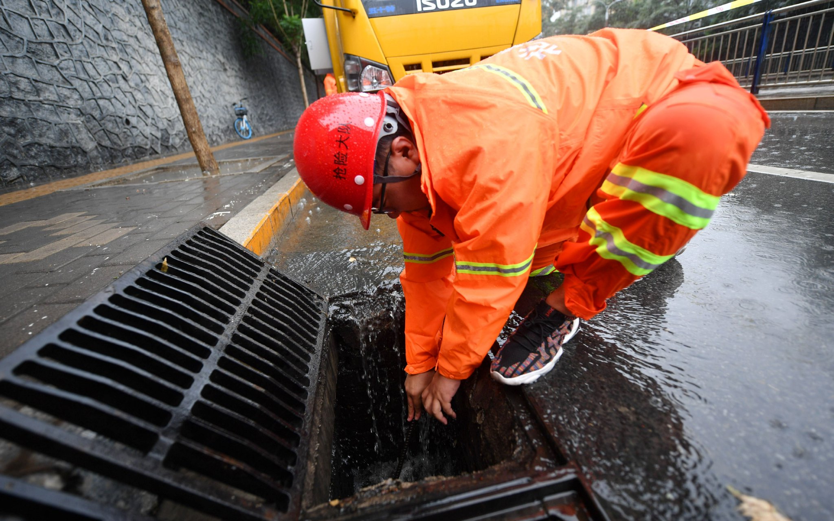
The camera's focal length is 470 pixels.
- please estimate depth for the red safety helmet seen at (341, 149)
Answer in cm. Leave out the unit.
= 93.6
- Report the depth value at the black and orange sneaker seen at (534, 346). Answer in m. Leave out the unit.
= 0.968
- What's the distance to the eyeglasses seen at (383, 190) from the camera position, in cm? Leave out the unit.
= 97.1
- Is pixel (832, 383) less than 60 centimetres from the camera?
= No
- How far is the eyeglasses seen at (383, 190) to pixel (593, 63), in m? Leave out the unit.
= 0.501
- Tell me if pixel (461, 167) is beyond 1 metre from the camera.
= No
